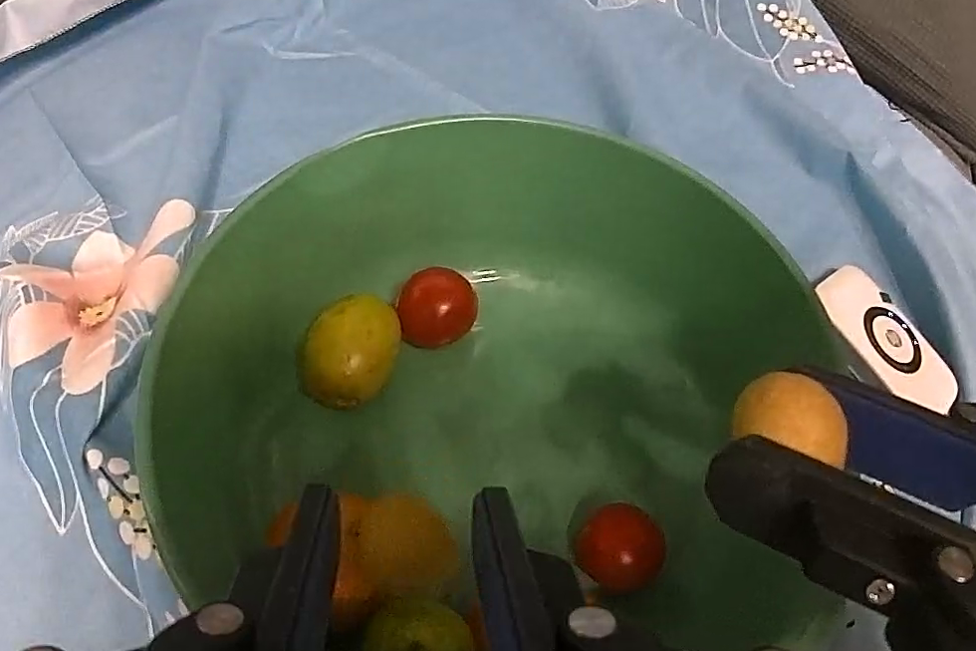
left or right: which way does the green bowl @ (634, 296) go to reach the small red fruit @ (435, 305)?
Left

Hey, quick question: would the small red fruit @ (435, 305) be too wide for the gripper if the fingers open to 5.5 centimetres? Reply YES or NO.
NO

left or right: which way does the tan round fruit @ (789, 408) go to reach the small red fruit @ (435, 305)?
Left

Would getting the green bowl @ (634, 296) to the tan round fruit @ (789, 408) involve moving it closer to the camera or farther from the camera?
Closer

